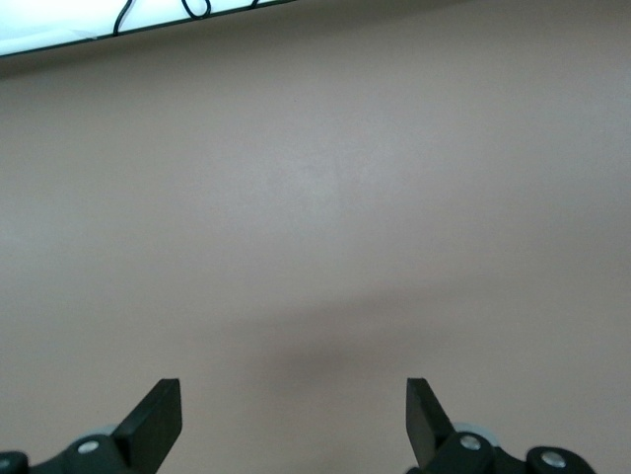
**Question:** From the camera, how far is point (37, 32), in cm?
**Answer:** 58.5 centimetres

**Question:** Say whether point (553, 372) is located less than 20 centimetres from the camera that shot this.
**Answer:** No

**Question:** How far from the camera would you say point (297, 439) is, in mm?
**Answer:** 614 millimetres

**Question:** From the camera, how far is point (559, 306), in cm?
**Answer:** 58.8 centimetres

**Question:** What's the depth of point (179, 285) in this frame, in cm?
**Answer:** 60.7 centimetres

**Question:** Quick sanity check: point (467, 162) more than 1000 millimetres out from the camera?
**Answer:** No

